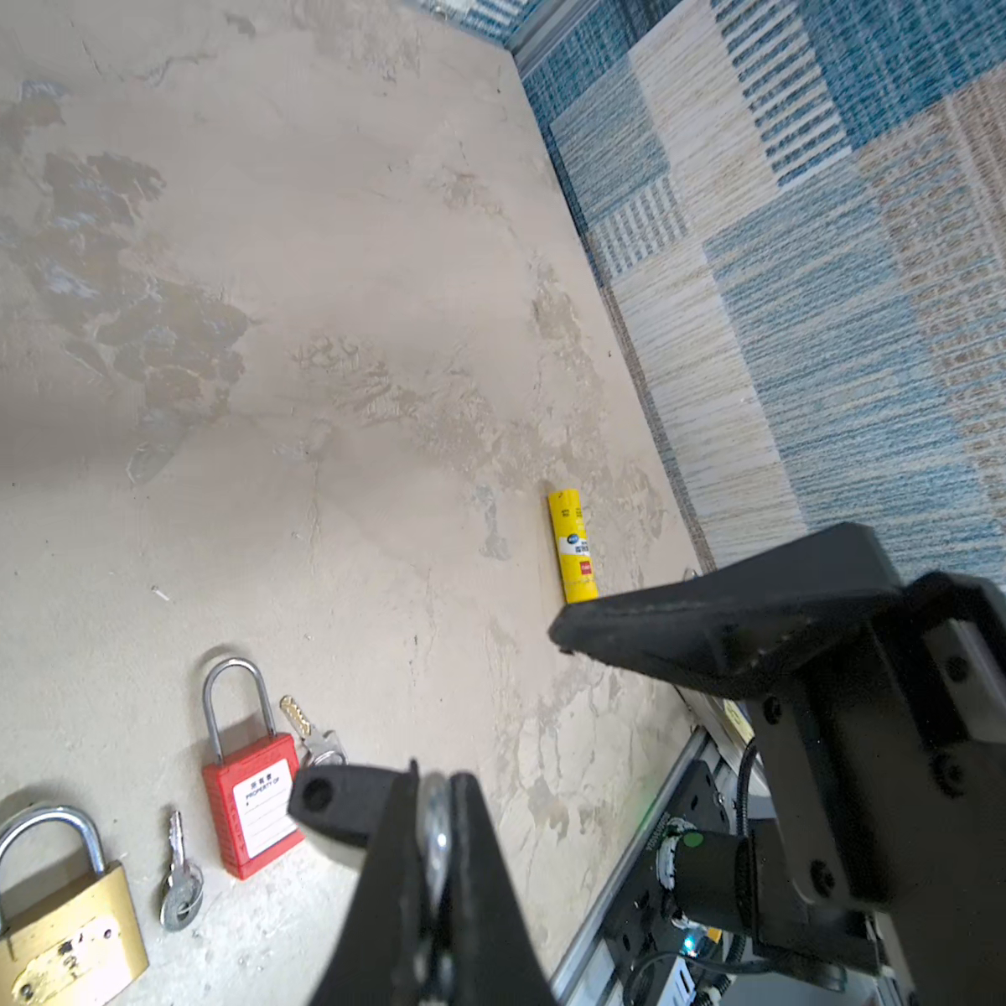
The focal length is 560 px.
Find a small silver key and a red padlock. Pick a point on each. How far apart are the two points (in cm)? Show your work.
Small silver key: at (182, 899), depth ~ 24.4 cm
Red padlock: at (249, 784), depth ~ 25.7 cm
Gap across the image ~ 4.7 cm
Depth gap = 25.7 - 24.4 = 1.3 cm
Total distance = sqrt(gap across the image**2 + depth gap**2) = sqrt(4.7**2 + 1.3**2) = 4.9 cm
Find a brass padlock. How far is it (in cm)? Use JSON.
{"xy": [70, 958], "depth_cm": 20.6}
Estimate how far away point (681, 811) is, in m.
0.492
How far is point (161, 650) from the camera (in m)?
0.265
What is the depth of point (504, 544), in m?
0.439
